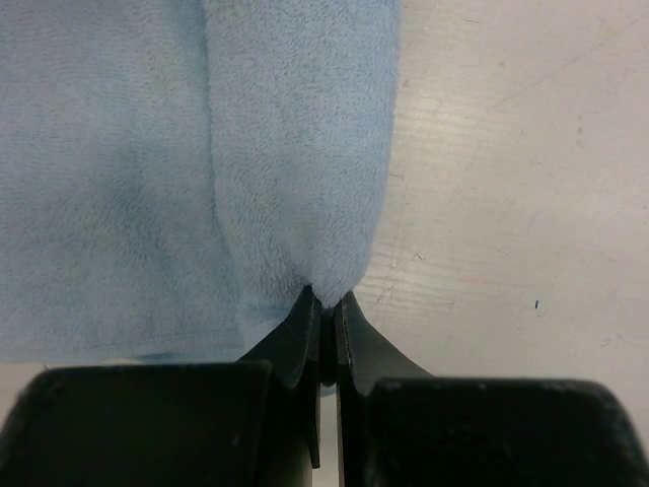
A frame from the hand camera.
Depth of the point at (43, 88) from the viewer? about 13.5 cm
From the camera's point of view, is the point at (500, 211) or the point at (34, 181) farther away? the point at (500, 211)
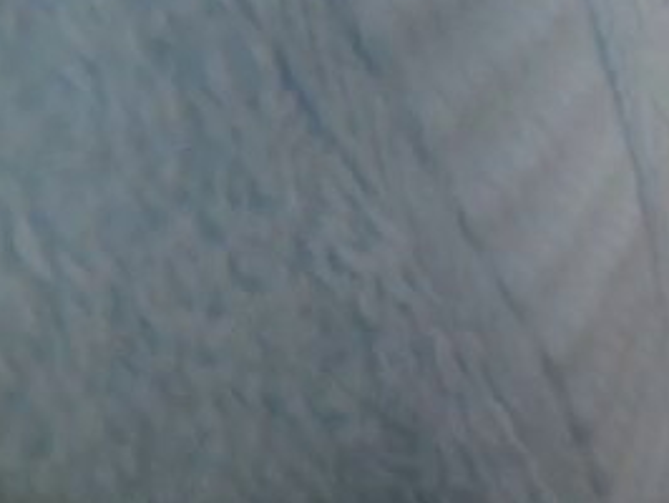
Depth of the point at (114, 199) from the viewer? about 8.9 cm
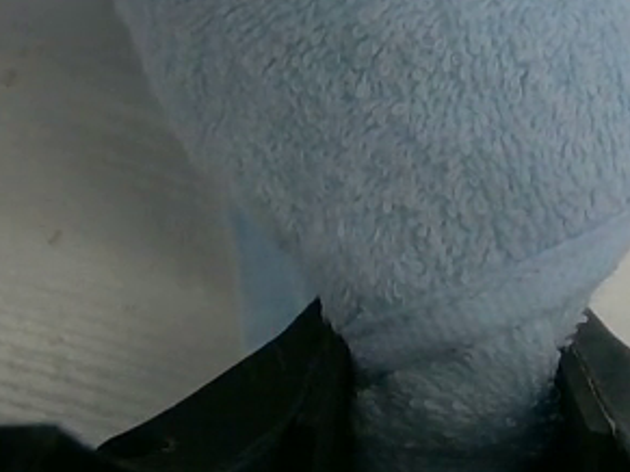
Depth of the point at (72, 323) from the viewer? about 17.2 cm
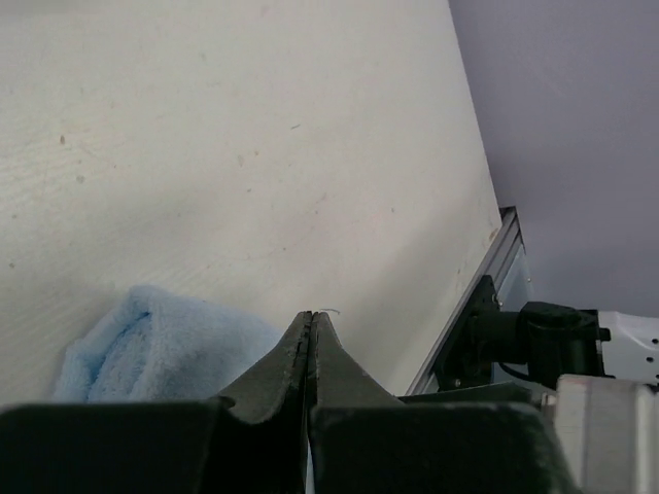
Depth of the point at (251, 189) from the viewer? about 26.7 cm
